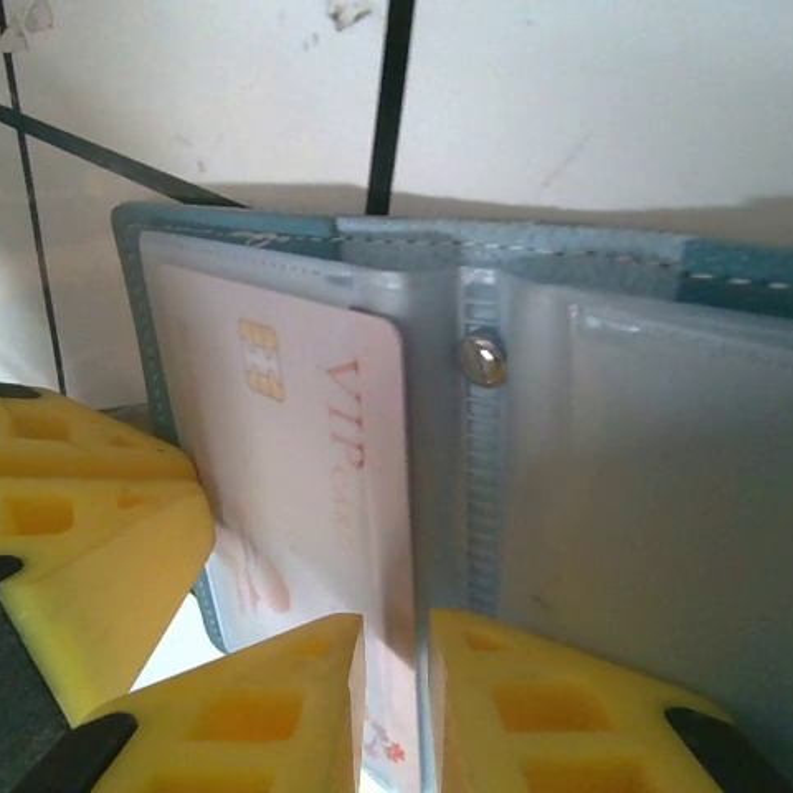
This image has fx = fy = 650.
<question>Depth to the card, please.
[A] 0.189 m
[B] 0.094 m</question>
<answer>[B] 0.094 m</answer>
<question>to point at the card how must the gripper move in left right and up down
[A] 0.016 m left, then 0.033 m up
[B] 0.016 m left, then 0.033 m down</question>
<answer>[A] 0.016 m left, then 0.033 m up</answer>
